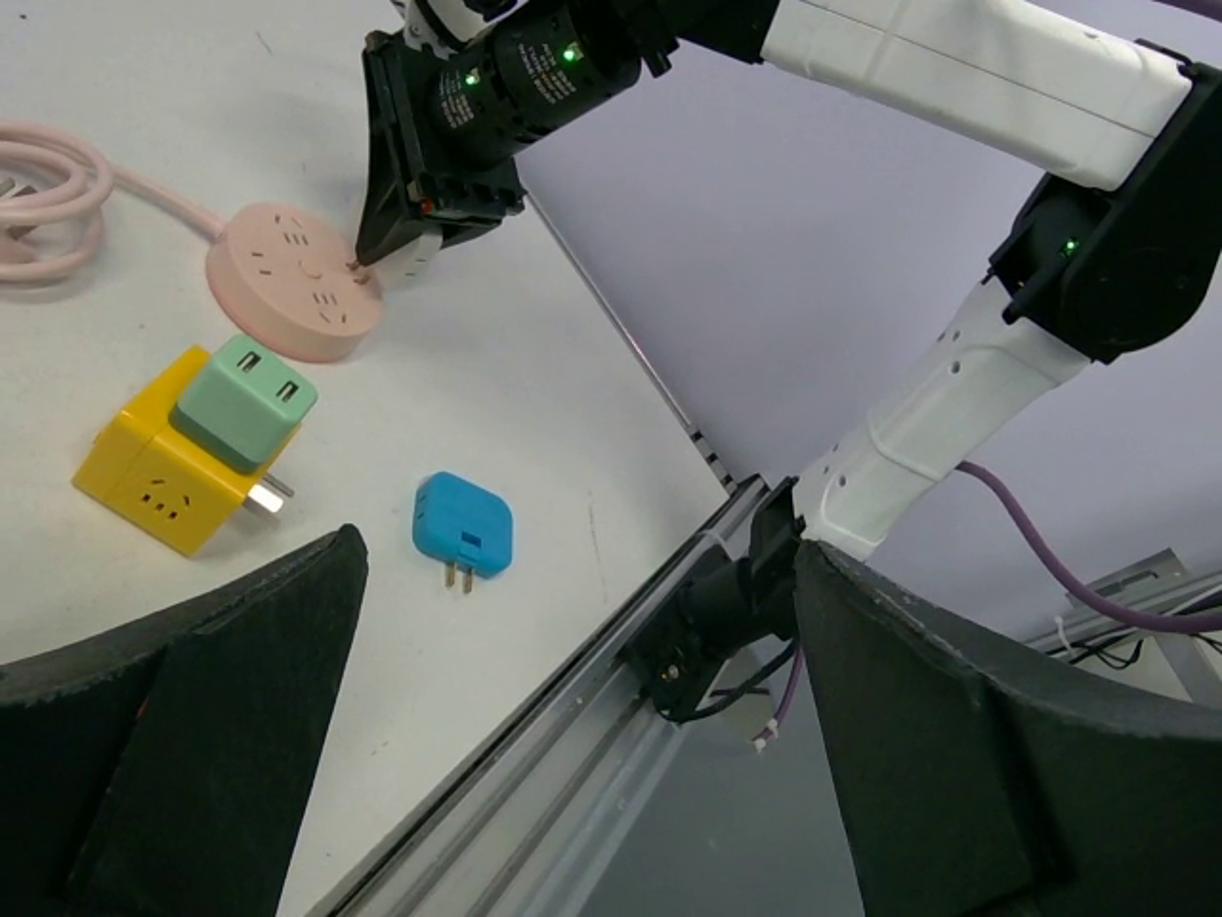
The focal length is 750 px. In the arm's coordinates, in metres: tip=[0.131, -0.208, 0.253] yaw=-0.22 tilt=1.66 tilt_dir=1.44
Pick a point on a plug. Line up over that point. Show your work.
Plug: at (461, 520)
Where the gripper would land: (120, 854)
Error right in the image ≈ 0.095 m
Error up in the image ≈ 0.212 m
Image right, in the arm's axes = (cos(yaw), sin(yaw)) = (cos(-0.22), sin(-0.22)) = (0.976, -0.218)
Image up, in the arm's axes = (-sin(yaw), cos(yaw)) = (0.218, 0.976)
Move = error right · image right + error up · image up = 0.095 · (0.976, -0.218) + 0.212 · (0.218, 0.976) = (0.139, 0.186) m
Goal = tip + move = (0.131, -0.208) + (0.139, 0.186) = (0.270, -0.022) m
Distance to move = √(0.139² + 0.186²) = 0.232 m
Lined up before the move (within 0.02 m)? 0.232 ≥ 0.02, so no
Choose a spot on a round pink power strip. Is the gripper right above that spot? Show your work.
Round pink power strip: at (281, 277)
Where the gripper would land: (120, 854)
Error right in the image ≈ -0.063 m, ignoring height (the point only appears right of the landing spot because of the viewpoint)
Error up in the image ≈ 0.290 m
Image right, in the arm's axes = (cos(yaw), sin(yaw)) = (cos(-0.22), sin(-0.22)) = (0.976, -0.218)
Image up, in the arm's axes = (-sin(yaw), cos(yaw)) = (0.218, 0.976)
Move = error right · image right + error up · image up = -0.063 · (0.976, -0.218) + 0.290 · (0.218, 0.976) = (0.002, 0.297) m
Goal = tip + move = (0.131, -0.208) + (0.002, 0.297) = (0.133, 0.089) m
Distance to move = √(0.002² + 0.297²) = 0.297 m
Lined up (within 0.02 m)? 0.297 ≥ 0.02, so no
